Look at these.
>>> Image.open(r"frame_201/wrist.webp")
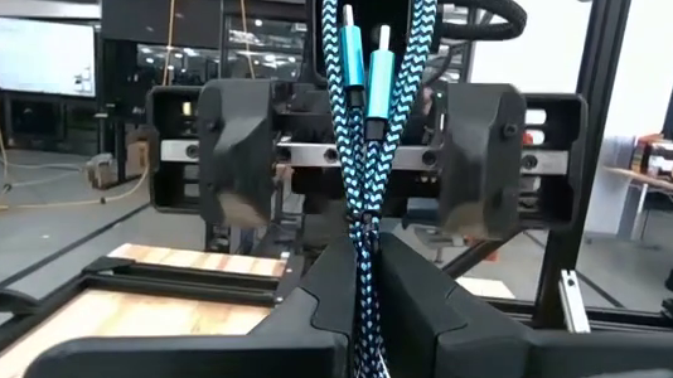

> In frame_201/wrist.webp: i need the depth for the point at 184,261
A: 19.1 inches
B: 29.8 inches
B
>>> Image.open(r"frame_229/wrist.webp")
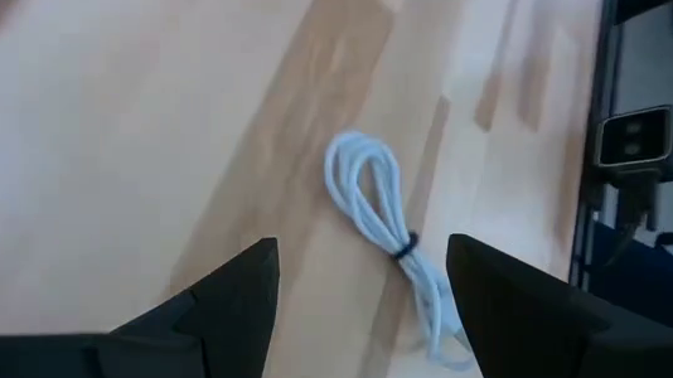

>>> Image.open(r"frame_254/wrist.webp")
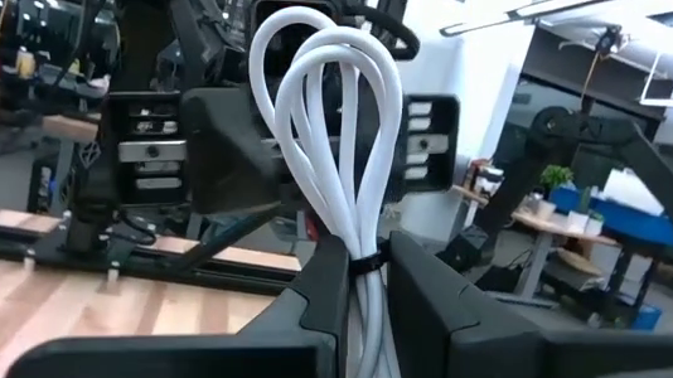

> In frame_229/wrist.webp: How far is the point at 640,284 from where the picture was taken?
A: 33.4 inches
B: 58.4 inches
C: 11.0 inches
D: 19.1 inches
C
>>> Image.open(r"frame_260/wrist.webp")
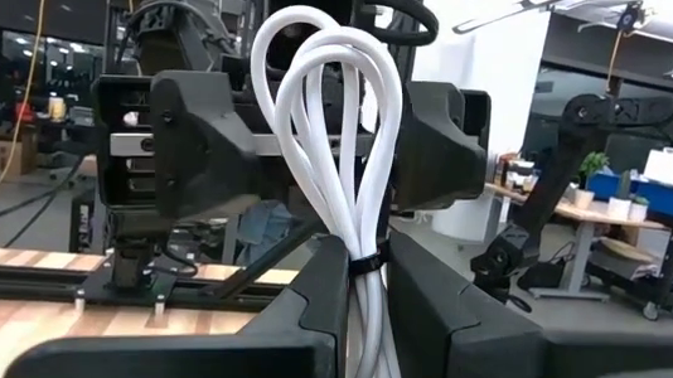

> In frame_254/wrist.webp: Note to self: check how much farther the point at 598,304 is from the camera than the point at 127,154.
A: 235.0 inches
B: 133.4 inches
B
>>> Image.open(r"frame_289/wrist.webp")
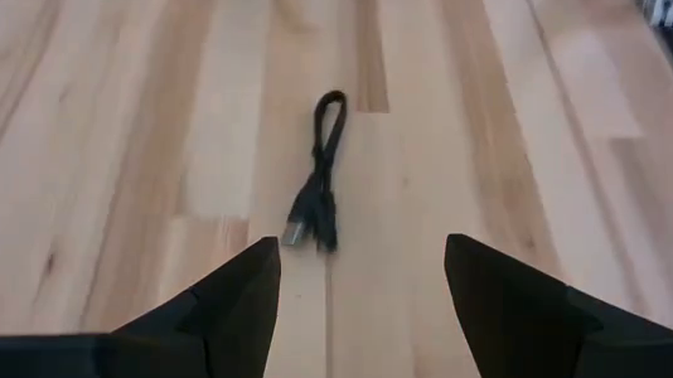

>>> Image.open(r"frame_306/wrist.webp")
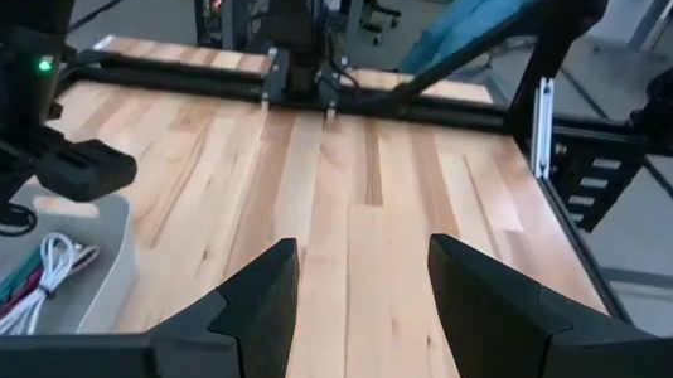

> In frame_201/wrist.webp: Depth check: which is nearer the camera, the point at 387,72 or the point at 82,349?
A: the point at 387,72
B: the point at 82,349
B
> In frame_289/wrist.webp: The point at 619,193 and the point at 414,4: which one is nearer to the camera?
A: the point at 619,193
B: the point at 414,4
A
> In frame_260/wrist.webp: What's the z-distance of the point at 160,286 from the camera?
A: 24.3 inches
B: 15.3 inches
A
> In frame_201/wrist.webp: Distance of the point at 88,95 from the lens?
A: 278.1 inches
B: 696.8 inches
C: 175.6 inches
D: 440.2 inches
C
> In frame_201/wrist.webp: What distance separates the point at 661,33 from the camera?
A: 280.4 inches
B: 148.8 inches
B
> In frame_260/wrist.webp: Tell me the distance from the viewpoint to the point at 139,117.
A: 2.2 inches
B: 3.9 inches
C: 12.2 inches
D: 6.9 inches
D
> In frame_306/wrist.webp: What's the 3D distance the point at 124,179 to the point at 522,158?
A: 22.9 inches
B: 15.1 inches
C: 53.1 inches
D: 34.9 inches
A
